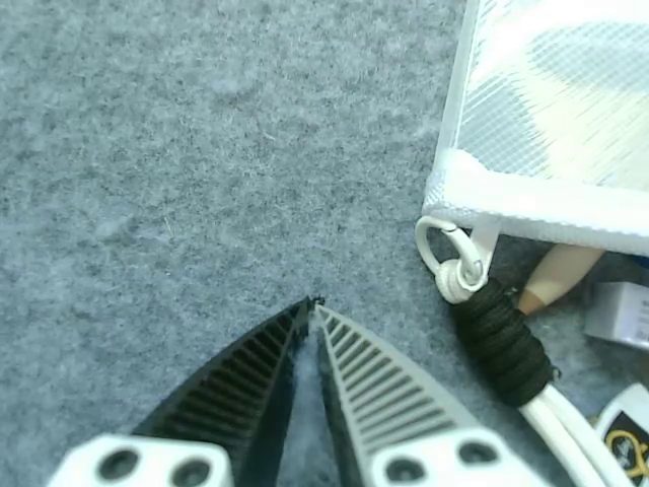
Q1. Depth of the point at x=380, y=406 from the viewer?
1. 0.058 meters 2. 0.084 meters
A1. 2

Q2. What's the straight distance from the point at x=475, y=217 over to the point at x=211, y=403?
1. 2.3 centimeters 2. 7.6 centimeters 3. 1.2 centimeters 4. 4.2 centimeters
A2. 2

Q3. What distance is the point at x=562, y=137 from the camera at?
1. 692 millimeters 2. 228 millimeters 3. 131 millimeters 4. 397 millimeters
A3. 3

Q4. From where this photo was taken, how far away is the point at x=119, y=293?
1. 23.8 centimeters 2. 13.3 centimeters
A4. 2

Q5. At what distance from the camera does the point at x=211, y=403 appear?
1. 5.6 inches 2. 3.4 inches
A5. 2

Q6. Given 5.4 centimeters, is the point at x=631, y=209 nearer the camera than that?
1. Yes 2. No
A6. 2

